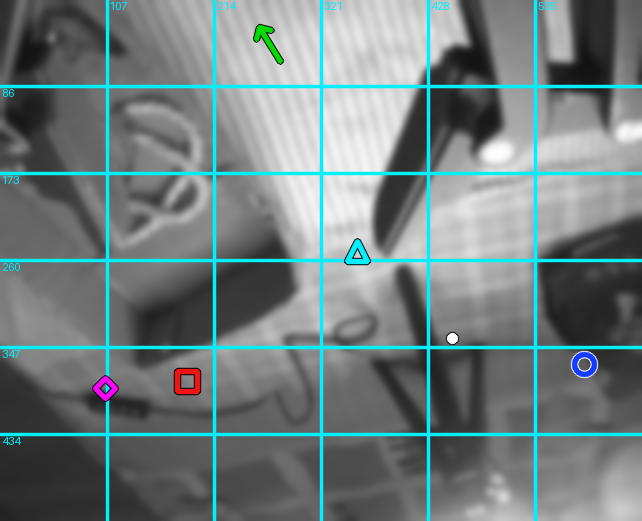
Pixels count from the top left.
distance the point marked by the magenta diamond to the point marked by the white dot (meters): 0.370
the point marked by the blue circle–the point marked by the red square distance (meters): 0.438
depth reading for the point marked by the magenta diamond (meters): 0.473
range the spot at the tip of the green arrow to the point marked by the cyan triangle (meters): 0.190
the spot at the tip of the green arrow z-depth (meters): 0.285
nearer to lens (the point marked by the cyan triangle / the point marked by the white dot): point marked by the cyan triangle
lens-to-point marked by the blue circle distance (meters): 0.476
